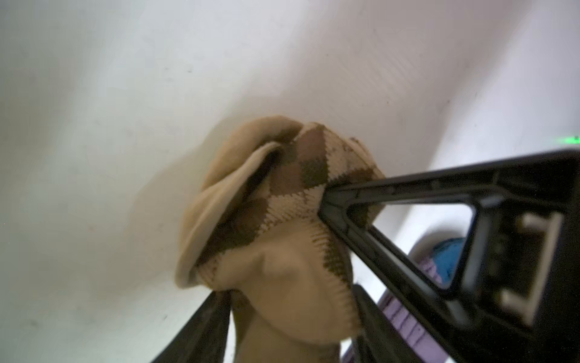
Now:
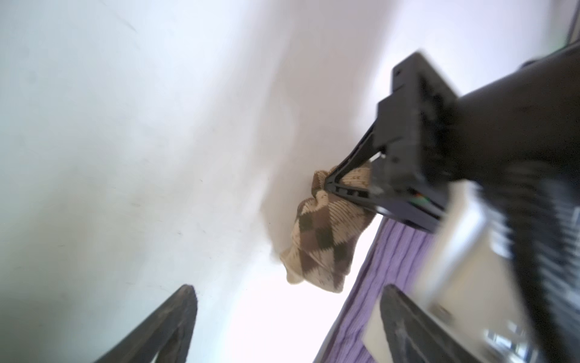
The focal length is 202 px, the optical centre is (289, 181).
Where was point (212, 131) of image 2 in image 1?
[118, 132]
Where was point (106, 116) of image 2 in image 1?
out of view
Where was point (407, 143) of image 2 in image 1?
moved
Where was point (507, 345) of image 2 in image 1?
moved
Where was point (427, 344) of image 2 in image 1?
on the gripper
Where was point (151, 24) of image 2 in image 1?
out of view
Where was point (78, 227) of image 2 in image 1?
out of view
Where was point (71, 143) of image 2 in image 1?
out of view
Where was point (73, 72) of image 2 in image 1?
out of view
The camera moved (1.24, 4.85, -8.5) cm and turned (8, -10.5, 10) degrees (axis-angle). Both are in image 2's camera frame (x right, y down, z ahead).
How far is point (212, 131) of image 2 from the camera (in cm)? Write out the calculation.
Match in image 1: (118, 132)
Lens distortion: small
Corrected for the turn = (118, 132) rotated by (-8, 10.5, -10) degrees = (172, 188)
Disparity in y = 188 - 131 = 57 px
Pixels from centre = 188 - 181 = 7 px
Depth = (focal length * move down - pixels from centre * move ahead) / disparity = (202 * 4.85 - 7 * (-8.5)) / 57 = (979.7 - (-59.5)) / 57 = 1039.2 / 57 = 18.2 cm
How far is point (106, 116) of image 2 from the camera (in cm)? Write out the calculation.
Match in image 1: out of view, so can't triangulate
Depth by eye: about 18.1 cm
